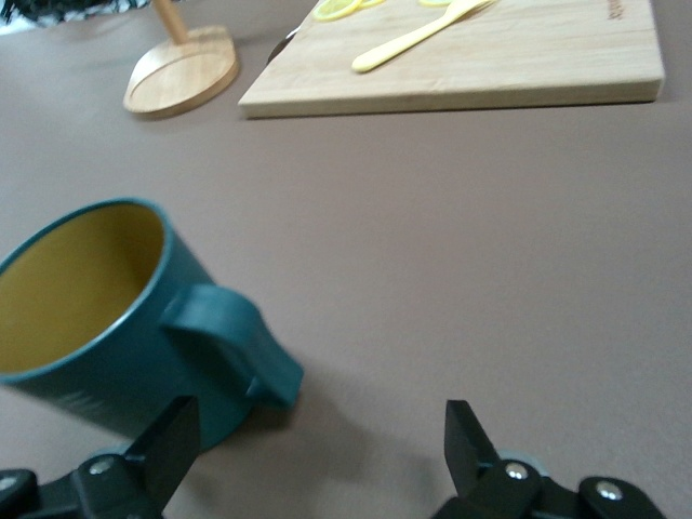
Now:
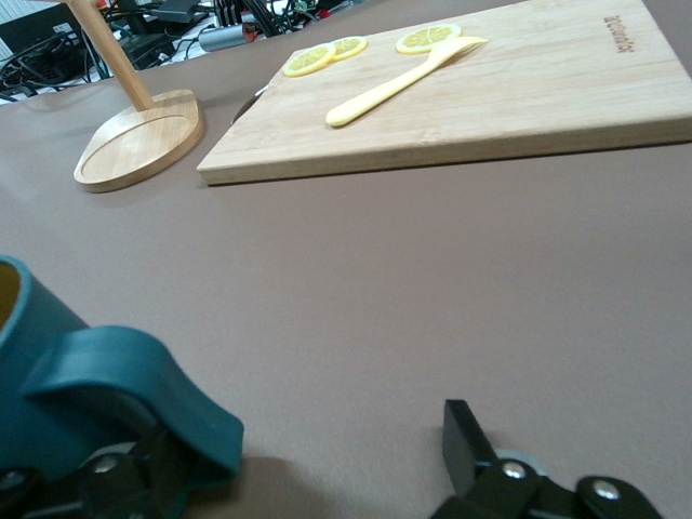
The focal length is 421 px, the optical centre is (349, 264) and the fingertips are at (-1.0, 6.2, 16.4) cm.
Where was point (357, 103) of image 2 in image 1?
[380, 52]
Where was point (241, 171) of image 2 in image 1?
[278, 107]
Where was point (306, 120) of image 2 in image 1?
[334, 64]
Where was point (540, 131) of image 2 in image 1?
[529, 86]
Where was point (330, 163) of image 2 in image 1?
[354, 105]
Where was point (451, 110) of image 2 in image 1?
[460, 63]
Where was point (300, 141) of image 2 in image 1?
[329, 83]
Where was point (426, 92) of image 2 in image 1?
[440, 45]
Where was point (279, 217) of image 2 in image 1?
[310, 148]
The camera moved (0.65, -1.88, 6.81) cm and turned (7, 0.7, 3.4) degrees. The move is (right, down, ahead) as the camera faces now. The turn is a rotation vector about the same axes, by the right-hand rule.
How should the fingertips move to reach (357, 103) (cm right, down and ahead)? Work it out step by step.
Match in image 1: (380, 52)
Lens distortion: small
Without the rotation = (380, 52) rotated by (-7, -0.7, -3.4) degrees = (363, 112)
Shift in y = 112 − 103 = 9 px, too small to triangulate
Depth by eye ≈ 31.7 cm
Right of the camera = (x − centre x) × depth ÷ focal length = (357 − 349) × 31.7 ÷ 421 = 0.6 cm
Down from the camera = (y − centre y) × depth ÷ focal length = (103 − 264) × 31.7 ÷ 421 = -12.1 cm
From the fingertips = (right, down, depth) − fingertips = (0.6, -12.1, 31.7) − (-1.0, 6.2, 16.4) = (1.6, -18.3, 15.3) cm
Between the fingers? no
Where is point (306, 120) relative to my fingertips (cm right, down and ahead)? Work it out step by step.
Match in image 1: (334, 64)
Lens distortion: small
Without the rotation = (334, 64) rotated by (-7, -0.7, -3.4) degrees = (320, 125)
Shift in x = 320 − 306 = 14 px
Pixels from centre = 320 − 349 = -29 px
Depth = (focal length × move right − pixels from centre × move ahead) ÷ shift = (421 × 0.65 − (-29) × 6.81) ÷ 14 = (273.65 − (-197.49)) ÷ 14 = 471.14 ÷ 14 = 33.7 cm
Right of the camera = (x − centre x) × depth ÷ focal length = (306 − 349) × 33.7 ÷ 421 = -3.4 cm
Down from the camera = (y − centre y) × depth ÷ focal length = (120 − 264) × 33.7 ÷ 421 = -11.5 cm
From the fingertips = (right, down, depth) − fingertips = (-3.4, -11.5, 33.7) − (-1.0, 6.2, 16.4) = (-2.4, -17.7, 17.3) cm
Between the fingers? no
